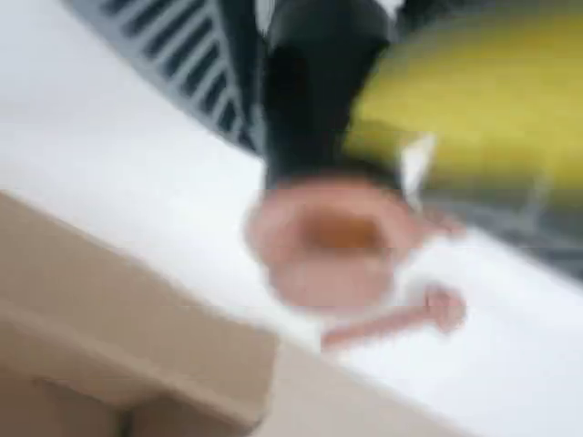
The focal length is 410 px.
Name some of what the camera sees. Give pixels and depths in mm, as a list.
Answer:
- black sleeve (314, 101): 107 mm

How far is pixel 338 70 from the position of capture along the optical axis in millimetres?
112

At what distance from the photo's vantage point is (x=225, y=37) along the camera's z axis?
0.096 metres

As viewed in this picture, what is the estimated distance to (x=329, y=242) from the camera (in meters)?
0.090

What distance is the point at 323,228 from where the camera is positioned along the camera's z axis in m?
0.091

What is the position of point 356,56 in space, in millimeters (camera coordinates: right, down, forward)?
(15, -46, 116)

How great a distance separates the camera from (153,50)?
0.086m

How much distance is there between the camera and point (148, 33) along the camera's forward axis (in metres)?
0.084

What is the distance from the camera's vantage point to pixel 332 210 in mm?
91

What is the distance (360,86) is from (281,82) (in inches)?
0.87

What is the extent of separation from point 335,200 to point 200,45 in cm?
4.7

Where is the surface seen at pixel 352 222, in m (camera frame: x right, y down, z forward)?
(0.011, 0.001, 0.092)

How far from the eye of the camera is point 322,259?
88 mm

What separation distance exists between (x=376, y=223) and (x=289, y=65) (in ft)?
0.181
